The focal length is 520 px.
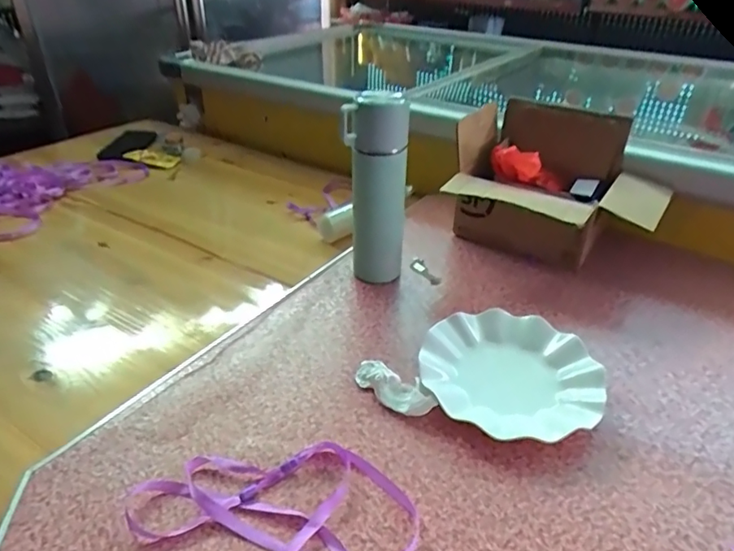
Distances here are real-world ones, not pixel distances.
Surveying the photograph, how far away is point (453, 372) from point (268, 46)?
3.851 ft

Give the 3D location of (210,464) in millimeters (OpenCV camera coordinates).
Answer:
(-138, 167, 459)

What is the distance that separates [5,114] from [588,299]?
2.466 m

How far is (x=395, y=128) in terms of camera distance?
58.4 cm

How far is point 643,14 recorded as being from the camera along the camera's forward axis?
1635mm

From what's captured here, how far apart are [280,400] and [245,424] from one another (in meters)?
0.043

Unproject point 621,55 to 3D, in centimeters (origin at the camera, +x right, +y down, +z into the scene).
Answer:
(84.0, -72.6, 171.7)

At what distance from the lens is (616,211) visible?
0.662 m

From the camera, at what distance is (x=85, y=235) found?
0.874 m

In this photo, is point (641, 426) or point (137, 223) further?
point (137, 223)

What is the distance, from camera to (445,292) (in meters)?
0.686

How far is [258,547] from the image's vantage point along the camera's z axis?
40.4cm

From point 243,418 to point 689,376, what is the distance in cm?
47.2

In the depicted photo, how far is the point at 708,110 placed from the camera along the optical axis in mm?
1634

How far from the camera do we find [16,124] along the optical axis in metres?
2.166

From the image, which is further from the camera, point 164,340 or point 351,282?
point 164,340

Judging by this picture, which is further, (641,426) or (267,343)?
(267,343)

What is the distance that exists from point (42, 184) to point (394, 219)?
75.9 cm

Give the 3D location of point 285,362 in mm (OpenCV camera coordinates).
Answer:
(-90, 97, 578)

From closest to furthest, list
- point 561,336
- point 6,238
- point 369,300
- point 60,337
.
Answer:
point 561,336 → point 369,300 → point 60,337 → point 6,238

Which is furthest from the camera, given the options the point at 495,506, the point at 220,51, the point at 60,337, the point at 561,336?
the point at 220,51

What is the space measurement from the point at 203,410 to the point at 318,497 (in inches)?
6.13

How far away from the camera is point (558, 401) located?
51.1cm
